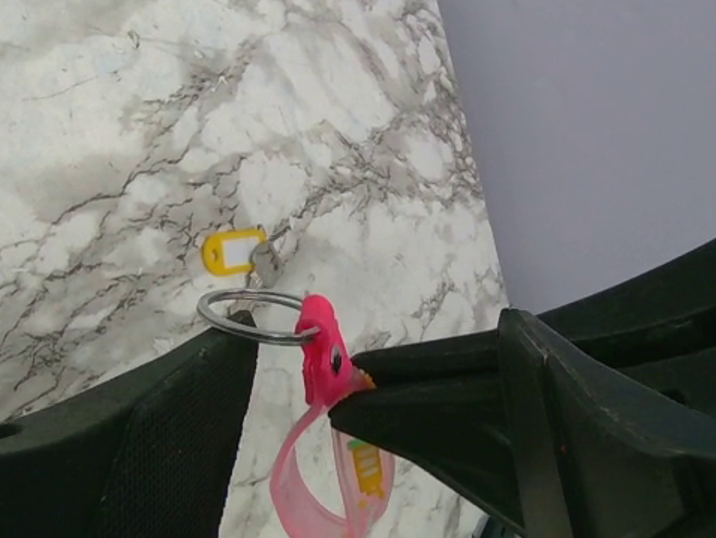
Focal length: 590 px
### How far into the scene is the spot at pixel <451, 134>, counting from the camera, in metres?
0.630m

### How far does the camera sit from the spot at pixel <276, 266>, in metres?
0.344m

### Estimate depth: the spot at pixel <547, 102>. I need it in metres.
0.664m

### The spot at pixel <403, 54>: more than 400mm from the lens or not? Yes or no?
Yes

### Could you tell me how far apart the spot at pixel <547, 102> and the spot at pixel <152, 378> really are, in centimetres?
65.4cm

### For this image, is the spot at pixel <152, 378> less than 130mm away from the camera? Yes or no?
Yes

